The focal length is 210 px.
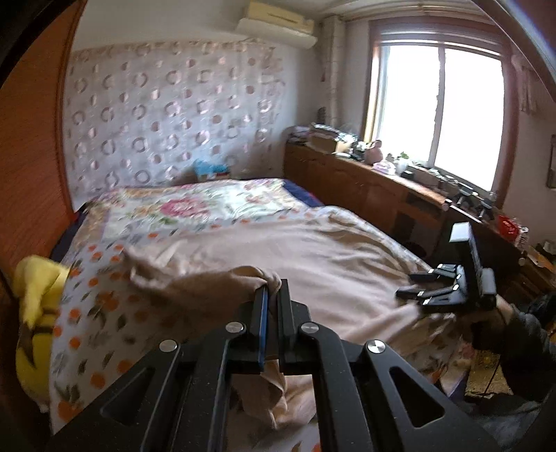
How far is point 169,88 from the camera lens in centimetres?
137.6

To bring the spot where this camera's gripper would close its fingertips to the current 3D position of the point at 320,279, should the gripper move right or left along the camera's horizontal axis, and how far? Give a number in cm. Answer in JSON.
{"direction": "right", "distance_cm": 7.1}

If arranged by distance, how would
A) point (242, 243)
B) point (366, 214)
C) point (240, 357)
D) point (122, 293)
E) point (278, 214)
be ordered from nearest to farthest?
point (240, 357) < point (122, 293) < point (242, 243) < point (278, 214) < point (366, 214)

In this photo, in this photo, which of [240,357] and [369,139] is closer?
[240,357]

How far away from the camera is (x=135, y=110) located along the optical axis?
1319 millimetres

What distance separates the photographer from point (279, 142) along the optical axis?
2127 millimetres

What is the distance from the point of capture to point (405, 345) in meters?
0.204

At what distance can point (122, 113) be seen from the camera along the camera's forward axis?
126.7cm

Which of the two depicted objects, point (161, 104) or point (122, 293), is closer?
point (122, 293)

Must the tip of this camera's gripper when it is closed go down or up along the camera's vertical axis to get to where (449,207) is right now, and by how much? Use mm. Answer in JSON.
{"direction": "up", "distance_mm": 143}

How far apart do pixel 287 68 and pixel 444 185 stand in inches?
72.11

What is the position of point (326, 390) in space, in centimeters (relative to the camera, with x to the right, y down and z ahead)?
(1.4, 4.0, 4.4)

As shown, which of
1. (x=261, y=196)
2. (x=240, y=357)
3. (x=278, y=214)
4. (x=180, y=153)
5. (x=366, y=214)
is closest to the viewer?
(x=240, y=357)

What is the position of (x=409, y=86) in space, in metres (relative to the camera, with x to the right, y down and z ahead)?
(1.198, -1.293, 1.253)

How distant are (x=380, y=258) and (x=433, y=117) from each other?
67.20 inches

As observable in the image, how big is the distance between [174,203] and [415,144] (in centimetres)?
187.7

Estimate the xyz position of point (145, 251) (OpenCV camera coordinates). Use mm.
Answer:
(-202, 26, 301)

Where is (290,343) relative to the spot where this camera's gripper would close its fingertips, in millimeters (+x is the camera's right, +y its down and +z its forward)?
(6, 2, -64)

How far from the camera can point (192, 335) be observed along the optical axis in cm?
20.4

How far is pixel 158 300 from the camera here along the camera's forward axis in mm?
237

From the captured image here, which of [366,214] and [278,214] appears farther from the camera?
[366,214]

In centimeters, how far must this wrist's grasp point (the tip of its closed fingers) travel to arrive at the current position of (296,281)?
18.0

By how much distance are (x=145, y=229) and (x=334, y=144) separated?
1574mm

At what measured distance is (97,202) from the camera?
3.021 feet

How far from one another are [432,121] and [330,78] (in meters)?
1.074

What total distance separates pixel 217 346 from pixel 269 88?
7.409 feet

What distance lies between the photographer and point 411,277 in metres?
0.315
